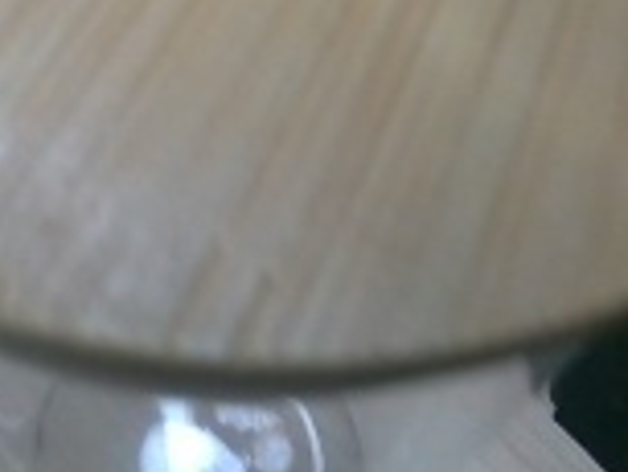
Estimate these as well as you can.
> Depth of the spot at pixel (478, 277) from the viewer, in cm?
It's about 3.6 centimeters away.
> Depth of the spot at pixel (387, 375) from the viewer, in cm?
It's about 3.5 centimeters away.
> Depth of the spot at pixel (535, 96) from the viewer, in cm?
It's about 4.1 centimeters away.
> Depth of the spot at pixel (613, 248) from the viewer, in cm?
It's about 3.8 centimeters away.
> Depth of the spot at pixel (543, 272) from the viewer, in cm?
It's about 3.7 centimeters away.
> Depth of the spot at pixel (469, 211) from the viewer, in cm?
It's about 3.8 centimeters away.
